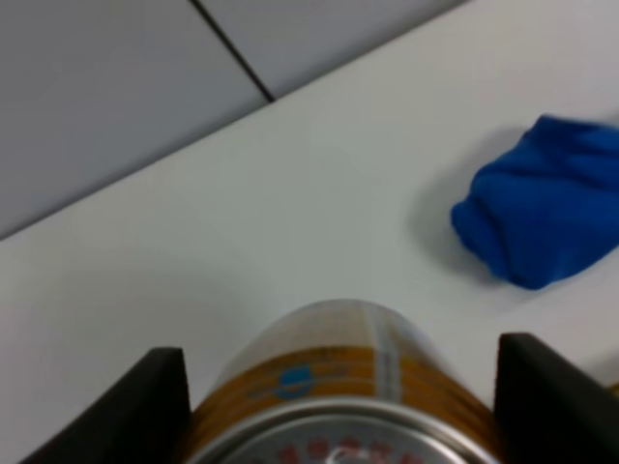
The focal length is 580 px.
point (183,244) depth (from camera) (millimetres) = 357
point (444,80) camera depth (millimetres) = 343
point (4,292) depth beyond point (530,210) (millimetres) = 122
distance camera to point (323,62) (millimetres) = 353
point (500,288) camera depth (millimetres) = 308
